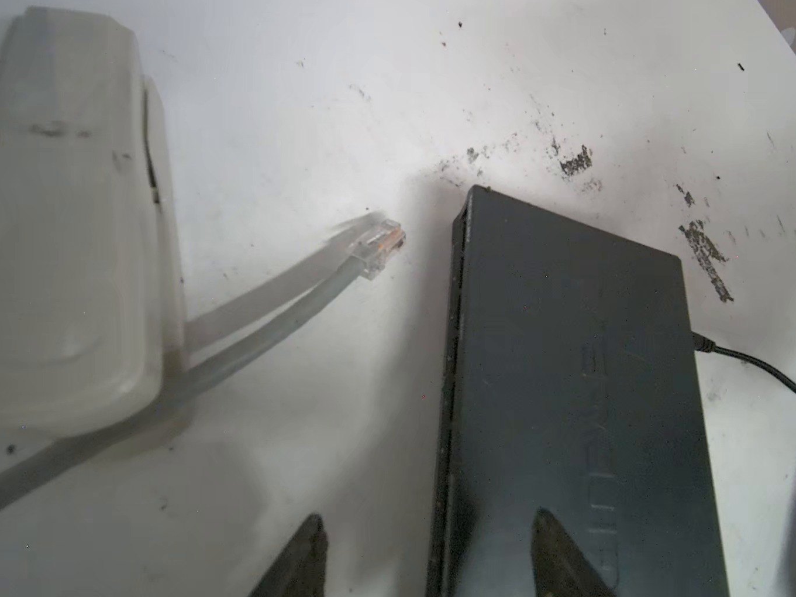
Prompt: Give the sideways, vertical and forward/back distances from the fingertips to the flat black rectangular network switch at (568, 386).
(A) 0.048m right, 0.006m up, 0.044m forward (B) 0.048m left, 0.006m up, 0.044m forward
Response: (A)

